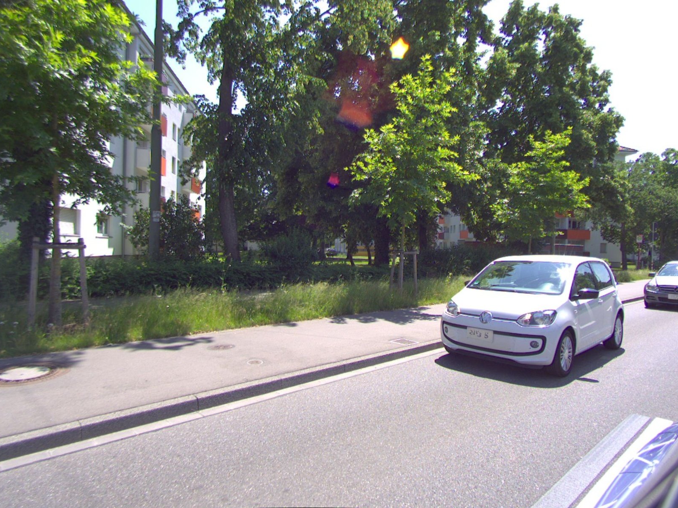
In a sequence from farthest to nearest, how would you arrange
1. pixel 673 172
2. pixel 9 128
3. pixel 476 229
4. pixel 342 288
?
pixel 673 172 → pixel 476 229 → pixel 342 288 → pixel 9 128

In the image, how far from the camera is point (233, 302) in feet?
25.9

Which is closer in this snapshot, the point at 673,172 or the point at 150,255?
the point at 150,255

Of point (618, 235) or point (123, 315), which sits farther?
point (618, 235)

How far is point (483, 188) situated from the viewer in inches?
778

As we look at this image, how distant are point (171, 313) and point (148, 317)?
44cm

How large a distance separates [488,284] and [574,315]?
128 centimetres

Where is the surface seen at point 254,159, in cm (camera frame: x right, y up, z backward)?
(-282, 302, -1380)

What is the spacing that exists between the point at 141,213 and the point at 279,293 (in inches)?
282

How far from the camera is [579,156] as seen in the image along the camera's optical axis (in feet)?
81.5

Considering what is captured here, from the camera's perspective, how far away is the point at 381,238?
2207 cm

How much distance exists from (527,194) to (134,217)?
14.2m

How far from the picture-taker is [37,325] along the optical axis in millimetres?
5433

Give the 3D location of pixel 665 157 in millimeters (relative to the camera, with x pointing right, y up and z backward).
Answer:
(34356, 9857, -47041)

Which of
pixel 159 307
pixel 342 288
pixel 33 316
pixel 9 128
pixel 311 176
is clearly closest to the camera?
pixel 9 128

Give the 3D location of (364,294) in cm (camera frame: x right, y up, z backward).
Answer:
(57, -91, -984)

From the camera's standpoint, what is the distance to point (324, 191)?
2040 cm

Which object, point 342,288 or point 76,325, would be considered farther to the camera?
point 342,288

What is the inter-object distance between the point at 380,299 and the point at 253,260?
474 cm

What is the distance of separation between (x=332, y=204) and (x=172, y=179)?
20663 mm

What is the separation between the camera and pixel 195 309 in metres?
7.02

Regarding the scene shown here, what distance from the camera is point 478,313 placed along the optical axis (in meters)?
5.86

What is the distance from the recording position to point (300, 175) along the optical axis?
19.5 metres
